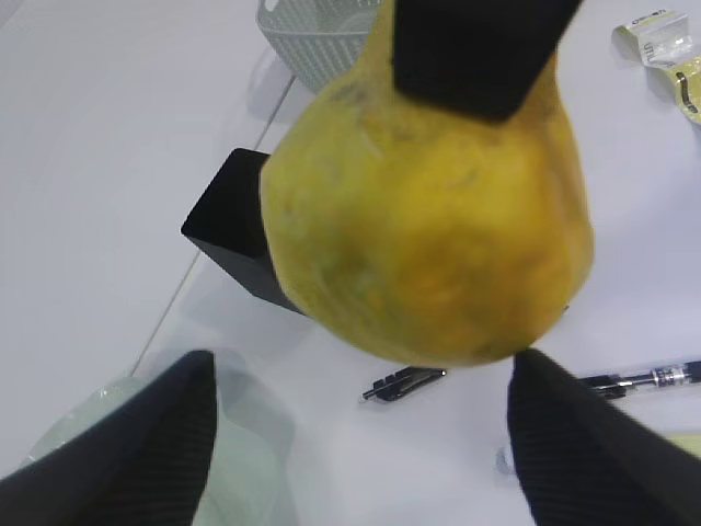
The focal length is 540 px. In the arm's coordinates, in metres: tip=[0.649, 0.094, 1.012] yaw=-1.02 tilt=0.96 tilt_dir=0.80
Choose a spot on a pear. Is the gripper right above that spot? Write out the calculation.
Pear: at (428, 220)
Where the gripper would land: (494, 507)
Error right in the picture ≈ 0.026 m (as if seen from straight overhead; perspective puts the point's pixel left of the landing spot)
Error up in the picture ≈ 0.010 m
Picture right, in the arm's axes = (cos(yaw), sin(yaw)) = (cos(-1.02), sin(-1.02)) = (0.523, -0.852)
Picture up, in the arm's axes = (-sin(yaw), cos(yaw)) = (0.852, 0.523)
Move = error right × picture right + error up × picture up = 0.026 × (0.523, -0.852) + 0.010 × (0.852, 0.523) = (0.022, -0.017) m
New position = tip + move = (0.649, 0.094) + (0.022, -0.017) = (0.671, 0.077) m
Length of the move = √(0.022² + (-0.017)²) = 0.028 m
Lined up (within 0.02 m)? 0.028 ≥ 0.02, so no
